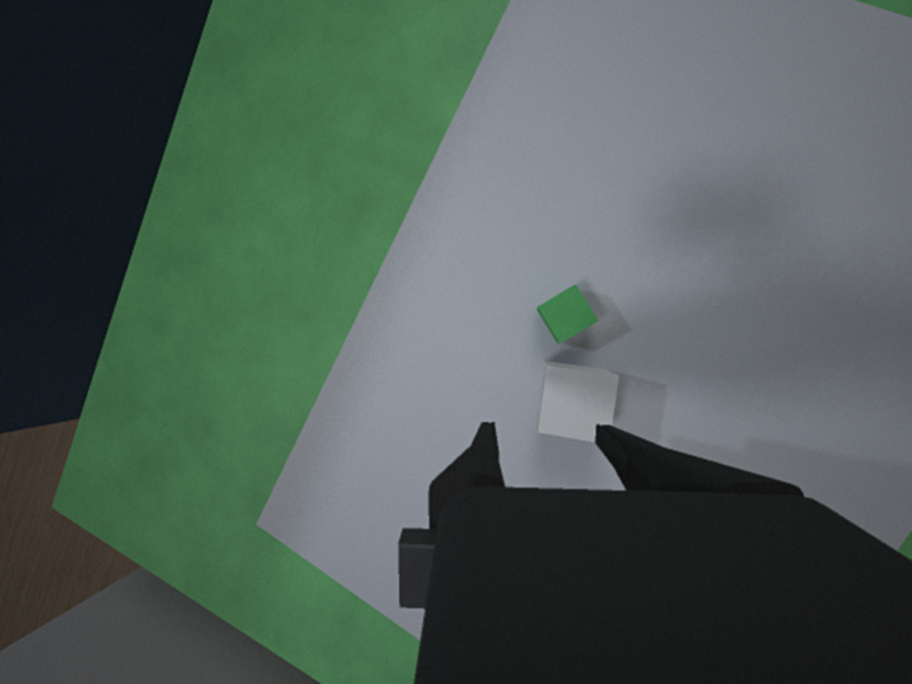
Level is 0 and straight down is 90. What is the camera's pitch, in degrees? 79 degrees
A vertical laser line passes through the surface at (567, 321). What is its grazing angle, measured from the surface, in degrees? 90 degrees
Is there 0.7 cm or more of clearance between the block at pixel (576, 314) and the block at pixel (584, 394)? yes
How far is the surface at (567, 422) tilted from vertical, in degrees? 90 degrees
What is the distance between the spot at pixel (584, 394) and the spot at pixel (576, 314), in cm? 4.8 cm
